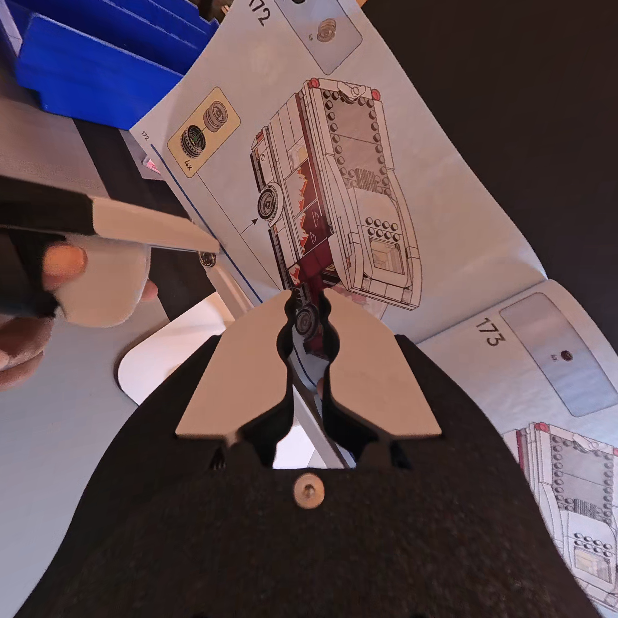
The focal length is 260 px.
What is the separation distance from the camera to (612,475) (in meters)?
0.110

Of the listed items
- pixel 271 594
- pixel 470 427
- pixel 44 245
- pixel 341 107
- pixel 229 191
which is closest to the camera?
pixel 271 594

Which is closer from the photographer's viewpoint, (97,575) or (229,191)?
(97,575)

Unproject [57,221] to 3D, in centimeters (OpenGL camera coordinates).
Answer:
(-9.1, 3.2, -9.4)

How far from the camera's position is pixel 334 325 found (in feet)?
0.327

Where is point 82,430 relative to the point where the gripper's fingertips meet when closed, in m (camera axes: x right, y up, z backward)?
(-0.180, -0.105, -0.062)

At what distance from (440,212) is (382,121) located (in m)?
0.048

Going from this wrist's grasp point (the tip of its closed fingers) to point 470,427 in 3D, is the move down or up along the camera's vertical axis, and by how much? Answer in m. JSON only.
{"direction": "down", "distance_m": 0.038}

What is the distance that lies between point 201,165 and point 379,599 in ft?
0.593

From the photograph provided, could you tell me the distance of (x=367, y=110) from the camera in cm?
11.6

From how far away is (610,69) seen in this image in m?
0.086

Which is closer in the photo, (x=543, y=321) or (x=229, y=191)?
(x=543, y=321)

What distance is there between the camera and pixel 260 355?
8.6 centimetres

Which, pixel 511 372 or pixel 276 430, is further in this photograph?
pixel 511 372

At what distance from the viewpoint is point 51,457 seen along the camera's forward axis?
0.190m

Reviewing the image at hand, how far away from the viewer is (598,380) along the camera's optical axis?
0.331ft

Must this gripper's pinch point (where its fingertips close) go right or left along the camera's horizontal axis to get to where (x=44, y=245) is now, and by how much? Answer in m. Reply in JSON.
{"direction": "left", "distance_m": 0.096}

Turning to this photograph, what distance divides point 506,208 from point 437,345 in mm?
64

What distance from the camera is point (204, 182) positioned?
0.149 metres

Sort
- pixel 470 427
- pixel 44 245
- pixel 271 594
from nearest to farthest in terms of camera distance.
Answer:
pixel 271 594
pixel 470 427
pixel 44 245

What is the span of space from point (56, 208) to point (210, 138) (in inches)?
3.38

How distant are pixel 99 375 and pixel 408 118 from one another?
29.1 centimetres

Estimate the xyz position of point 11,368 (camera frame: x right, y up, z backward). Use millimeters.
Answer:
(-142, -28, -124)

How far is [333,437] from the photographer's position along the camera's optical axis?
0.076 metres

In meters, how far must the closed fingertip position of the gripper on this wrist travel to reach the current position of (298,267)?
0.016

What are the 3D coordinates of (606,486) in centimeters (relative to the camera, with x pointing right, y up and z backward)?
(12.9, -7.7, -11.2)

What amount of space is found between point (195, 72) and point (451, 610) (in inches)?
8.44
